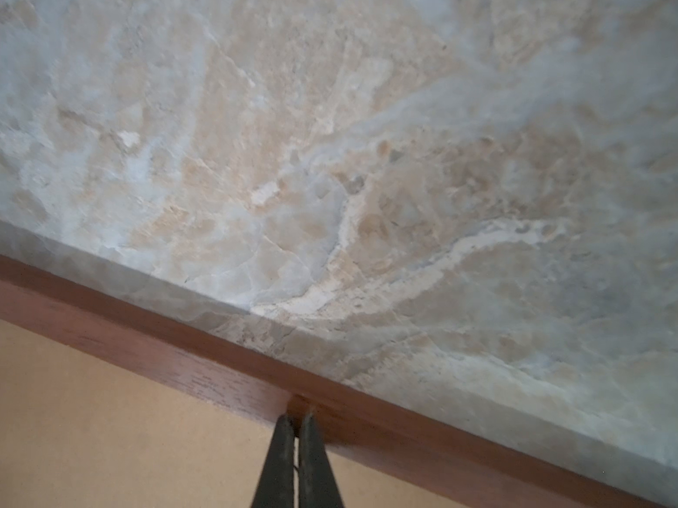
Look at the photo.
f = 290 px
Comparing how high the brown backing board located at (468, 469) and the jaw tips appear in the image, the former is lower.
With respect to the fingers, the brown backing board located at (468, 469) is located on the right.
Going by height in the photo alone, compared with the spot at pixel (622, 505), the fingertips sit higher.
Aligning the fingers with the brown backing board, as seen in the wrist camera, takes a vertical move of 0.6 cm down.
